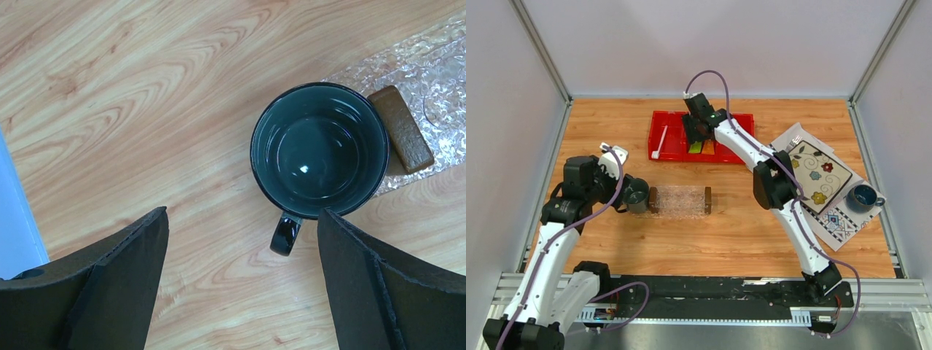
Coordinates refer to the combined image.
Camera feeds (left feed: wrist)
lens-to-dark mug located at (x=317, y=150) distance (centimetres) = 29
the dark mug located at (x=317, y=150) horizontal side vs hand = right
